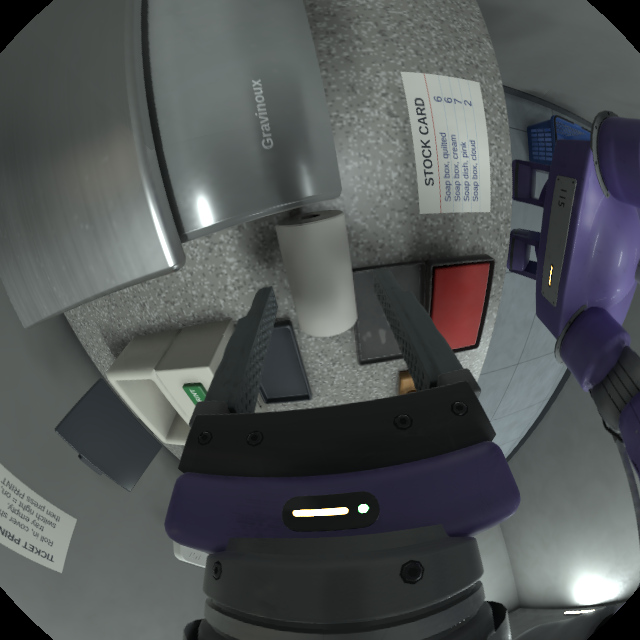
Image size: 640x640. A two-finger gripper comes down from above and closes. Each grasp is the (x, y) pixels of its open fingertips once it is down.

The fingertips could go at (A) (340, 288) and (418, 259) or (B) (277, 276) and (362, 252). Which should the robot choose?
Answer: B

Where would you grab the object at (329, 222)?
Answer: [[276, 276], [364, 262]]

